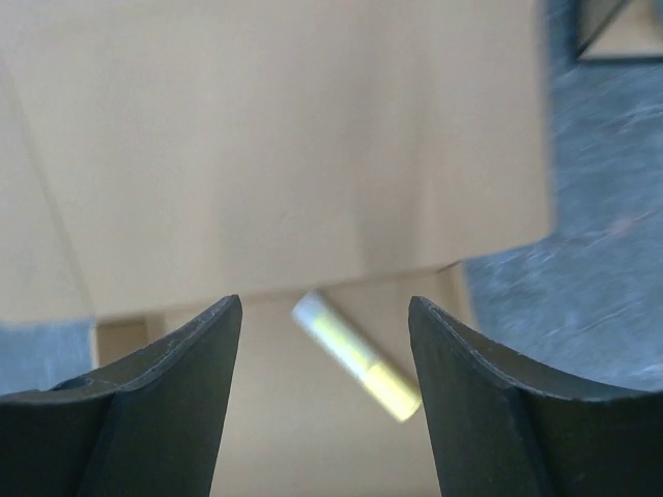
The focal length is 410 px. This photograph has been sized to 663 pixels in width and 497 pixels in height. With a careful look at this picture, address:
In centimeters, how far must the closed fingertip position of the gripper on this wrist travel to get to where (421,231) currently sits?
11.3

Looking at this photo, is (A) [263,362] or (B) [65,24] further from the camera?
(A) [263,362]

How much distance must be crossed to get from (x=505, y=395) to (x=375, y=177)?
18.1cm

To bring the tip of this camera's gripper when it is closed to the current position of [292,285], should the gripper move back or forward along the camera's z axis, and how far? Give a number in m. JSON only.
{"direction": "forward", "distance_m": 0.112}

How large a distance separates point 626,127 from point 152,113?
1.109 feet

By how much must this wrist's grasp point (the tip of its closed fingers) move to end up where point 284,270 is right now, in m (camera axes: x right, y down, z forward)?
(-0.027, -0.007, 0.110)

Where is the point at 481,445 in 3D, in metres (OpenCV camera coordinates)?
(0.030, 0.039, 0.081)

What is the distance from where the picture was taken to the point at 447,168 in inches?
9.05

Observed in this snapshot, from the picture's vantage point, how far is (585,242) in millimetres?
301

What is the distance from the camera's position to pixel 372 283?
0.321m

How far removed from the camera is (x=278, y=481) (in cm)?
31.6

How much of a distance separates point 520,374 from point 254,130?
20.4 cm

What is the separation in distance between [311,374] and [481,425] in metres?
0.251

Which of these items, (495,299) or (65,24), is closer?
(65,24)

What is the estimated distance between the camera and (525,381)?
0.074 m

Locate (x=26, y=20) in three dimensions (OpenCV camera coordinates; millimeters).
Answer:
(-181, -137, 240)

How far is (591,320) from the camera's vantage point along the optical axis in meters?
0.296

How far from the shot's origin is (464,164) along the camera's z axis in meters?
0.228

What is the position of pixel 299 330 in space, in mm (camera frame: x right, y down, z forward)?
(-24, 65, 325)

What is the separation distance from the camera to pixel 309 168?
24.1cm

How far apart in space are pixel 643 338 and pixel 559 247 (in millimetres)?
85

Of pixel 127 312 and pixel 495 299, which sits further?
pixel 495 299

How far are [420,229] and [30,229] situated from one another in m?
0.252

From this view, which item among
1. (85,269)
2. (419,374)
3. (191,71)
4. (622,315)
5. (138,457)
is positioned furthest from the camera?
(622,315)

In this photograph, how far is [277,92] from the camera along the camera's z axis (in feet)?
0.765

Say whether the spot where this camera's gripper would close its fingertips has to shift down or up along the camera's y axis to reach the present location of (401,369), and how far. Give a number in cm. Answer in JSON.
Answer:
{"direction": "down", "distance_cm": 7.1}

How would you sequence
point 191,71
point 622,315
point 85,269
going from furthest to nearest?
1. point 622,315
2. point 85,269
3. point 191,71
